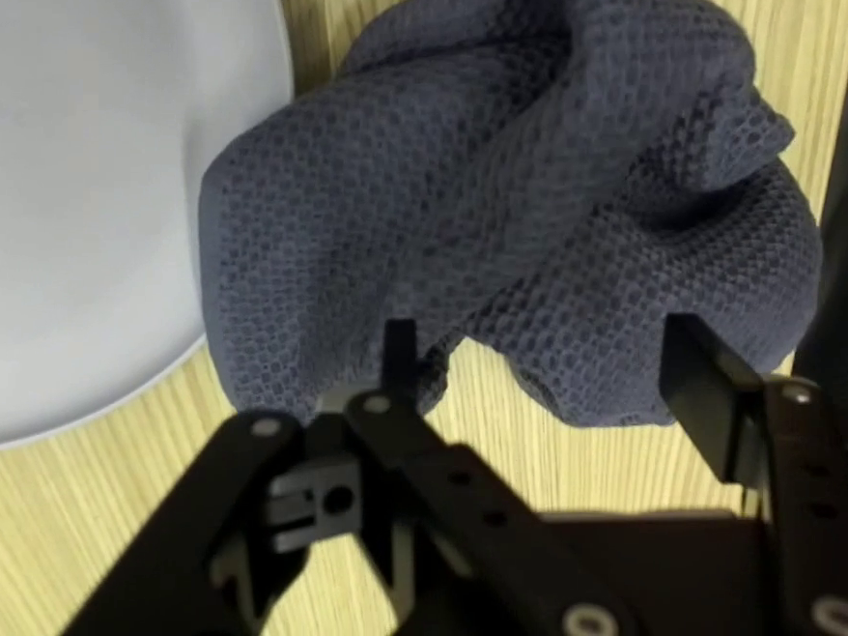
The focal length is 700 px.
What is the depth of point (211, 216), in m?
0.23
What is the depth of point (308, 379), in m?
0.24
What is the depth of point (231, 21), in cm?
21.8
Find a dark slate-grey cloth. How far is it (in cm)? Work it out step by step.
Location: (371, 199)
Edge pixels: (204, 183), (795, 183)
Size in pixels = 795 - 204 = 591 px
True size: about 18.4 cm
Distance from the camera = focal length * true size / size in pixels = 700 * 18.4 / 591 = 21.8 cm
